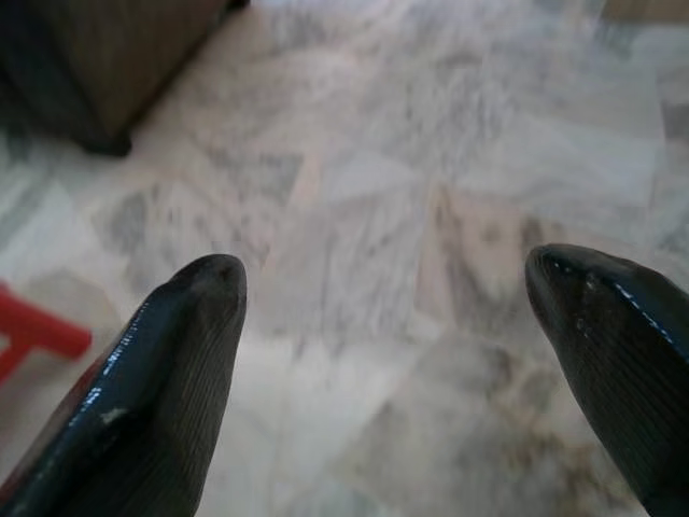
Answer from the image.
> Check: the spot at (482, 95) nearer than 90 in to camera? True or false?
true
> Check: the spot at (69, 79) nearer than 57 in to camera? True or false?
true
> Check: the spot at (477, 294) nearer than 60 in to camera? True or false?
true
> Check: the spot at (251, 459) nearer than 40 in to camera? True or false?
true
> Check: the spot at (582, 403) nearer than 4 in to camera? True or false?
true
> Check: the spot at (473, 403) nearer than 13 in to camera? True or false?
false
